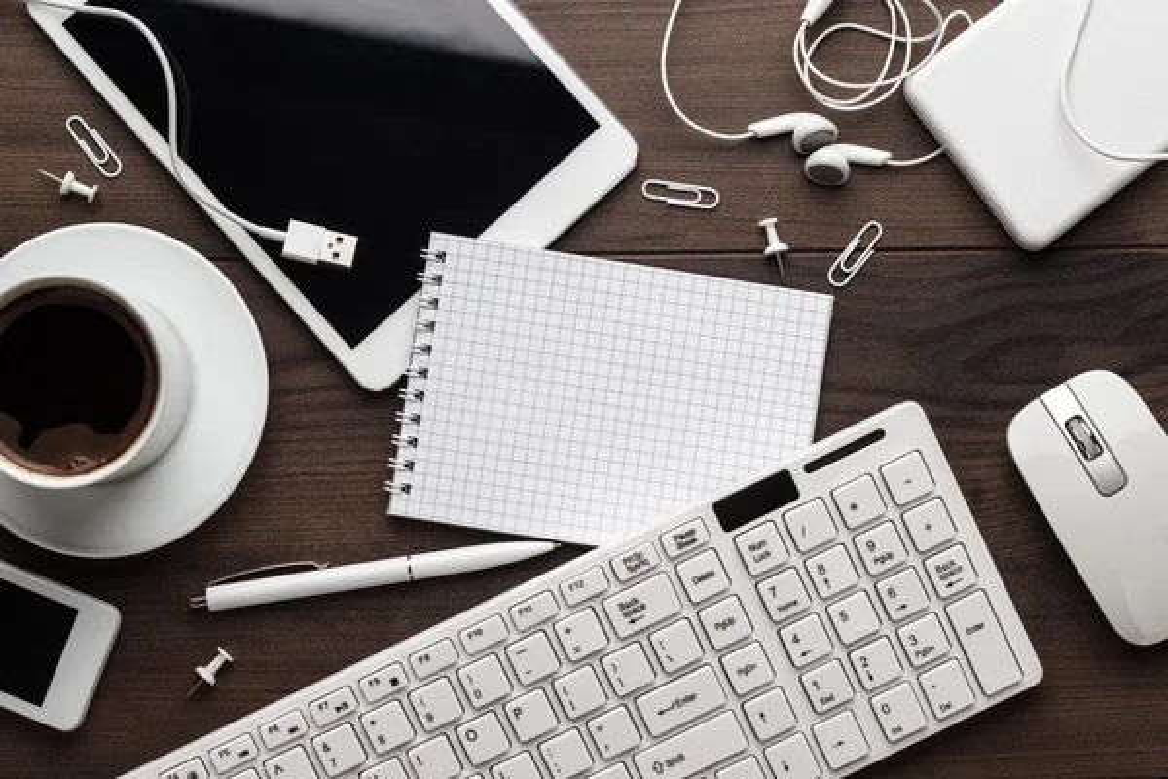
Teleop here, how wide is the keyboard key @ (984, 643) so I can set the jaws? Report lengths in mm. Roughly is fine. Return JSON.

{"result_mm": 15}

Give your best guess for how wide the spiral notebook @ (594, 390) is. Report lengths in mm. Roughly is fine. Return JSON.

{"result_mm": 105}

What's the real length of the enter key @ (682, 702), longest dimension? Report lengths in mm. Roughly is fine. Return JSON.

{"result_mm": 29}

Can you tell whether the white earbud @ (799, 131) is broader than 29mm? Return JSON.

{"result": false}

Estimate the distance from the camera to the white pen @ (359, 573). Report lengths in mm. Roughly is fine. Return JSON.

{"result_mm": 649}

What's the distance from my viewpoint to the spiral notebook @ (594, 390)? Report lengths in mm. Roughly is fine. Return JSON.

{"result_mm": 653}

